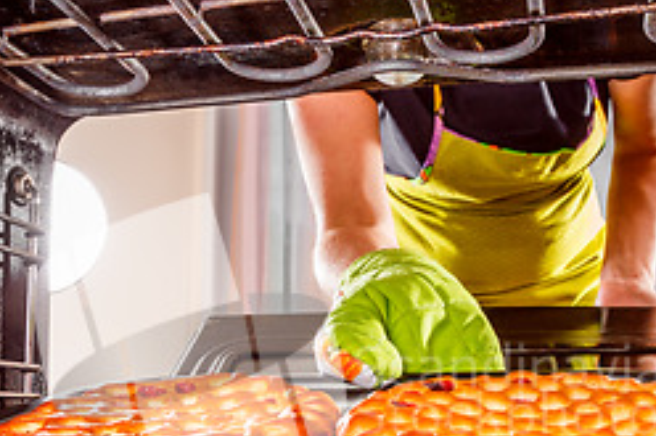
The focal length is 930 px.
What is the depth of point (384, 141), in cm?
108.4
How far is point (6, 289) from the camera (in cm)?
58.8
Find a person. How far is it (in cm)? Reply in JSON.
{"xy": [477, 212], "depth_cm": 101.4}
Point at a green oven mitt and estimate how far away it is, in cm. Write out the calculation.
Position in the image: (403, 323)
Endpoints: (326, 321), (495, 334)
Span in the image = √((495 − 326)² + (334 − 321)²) = 169 px
True span ≈ 11.3 cm
Depth = focal length × true span ÷ span in the image = 930 × 11.3 ÷ 169 = 62.2 cm
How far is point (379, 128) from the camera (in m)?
1.093
